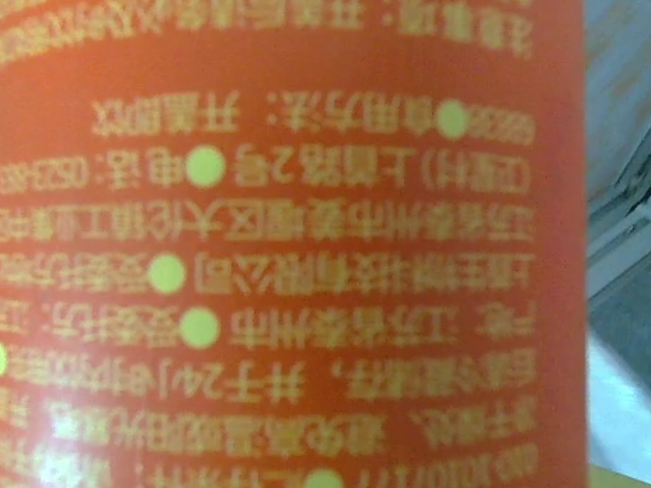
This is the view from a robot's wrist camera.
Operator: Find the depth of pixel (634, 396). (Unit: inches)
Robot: Maybe 17.9in.
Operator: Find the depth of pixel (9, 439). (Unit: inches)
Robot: Maybe 2.0in.
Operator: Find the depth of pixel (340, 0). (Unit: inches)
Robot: Maybe 1.9in.
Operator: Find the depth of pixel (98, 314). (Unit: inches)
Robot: Maybe 1.8in.
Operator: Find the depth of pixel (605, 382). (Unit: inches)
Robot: Maybe 18.2in.
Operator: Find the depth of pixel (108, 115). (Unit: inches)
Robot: Maybe 1.9in.
